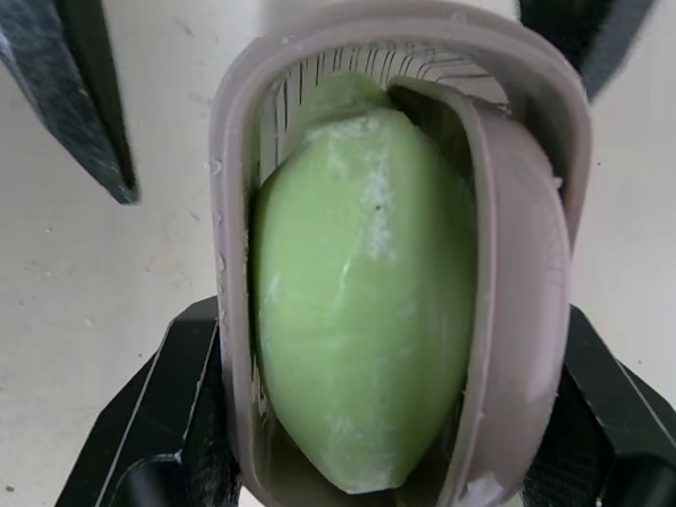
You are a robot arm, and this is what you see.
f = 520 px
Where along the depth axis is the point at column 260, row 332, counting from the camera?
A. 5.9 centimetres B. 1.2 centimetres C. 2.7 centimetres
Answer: A.
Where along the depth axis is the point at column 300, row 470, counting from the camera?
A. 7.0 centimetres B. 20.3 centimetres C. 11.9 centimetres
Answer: A.
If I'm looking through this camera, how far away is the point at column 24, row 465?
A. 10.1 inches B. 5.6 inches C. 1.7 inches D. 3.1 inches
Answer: B.
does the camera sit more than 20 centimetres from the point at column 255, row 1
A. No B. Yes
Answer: A.
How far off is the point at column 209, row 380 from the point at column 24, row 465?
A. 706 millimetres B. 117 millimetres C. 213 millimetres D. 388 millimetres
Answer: B.
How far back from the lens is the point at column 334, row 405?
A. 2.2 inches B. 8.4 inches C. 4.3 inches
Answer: A.
